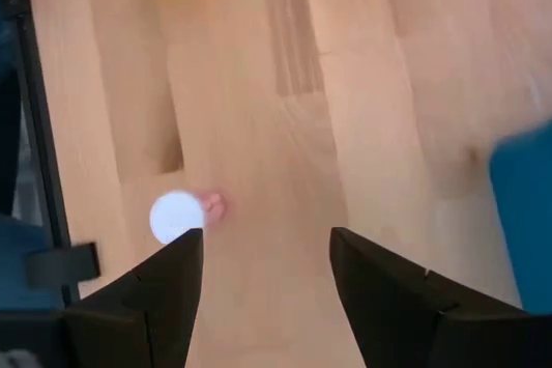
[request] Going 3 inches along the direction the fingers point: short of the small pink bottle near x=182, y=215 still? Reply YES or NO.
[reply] NO
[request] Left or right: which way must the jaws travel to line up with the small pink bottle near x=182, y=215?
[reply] left
